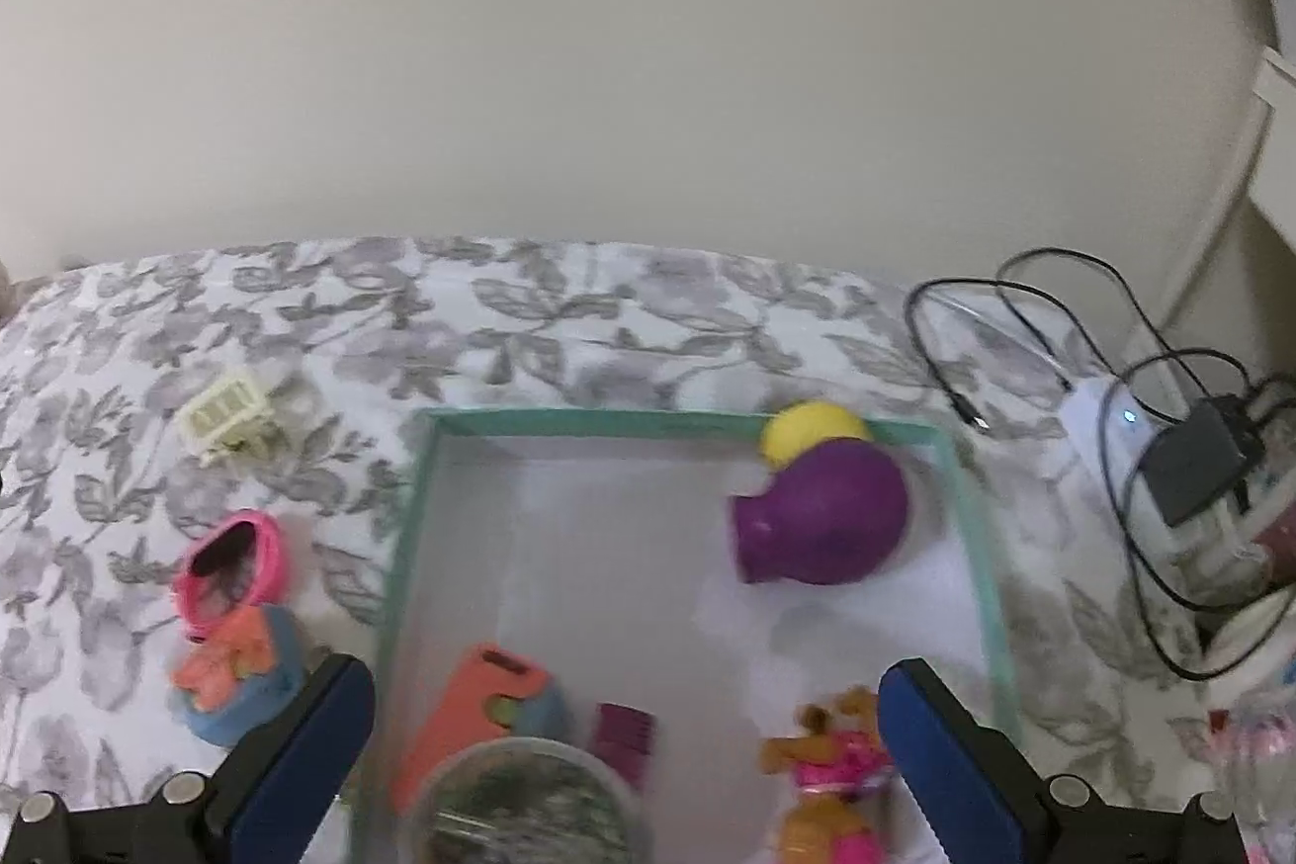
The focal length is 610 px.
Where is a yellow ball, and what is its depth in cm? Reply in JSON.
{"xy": [814, 430], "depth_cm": 22.3}
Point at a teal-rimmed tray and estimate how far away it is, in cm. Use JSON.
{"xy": [972, 517], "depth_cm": 22.0}
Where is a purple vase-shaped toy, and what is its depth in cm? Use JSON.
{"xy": [823, 517], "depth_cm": 19.9}
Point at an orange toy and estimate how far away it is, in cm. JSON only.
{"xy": [477, 705], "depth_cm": 18.8}
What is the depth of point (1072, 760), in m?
0.184
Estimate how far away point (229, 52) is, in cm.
29.1
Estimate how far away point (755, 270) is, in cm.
35.0
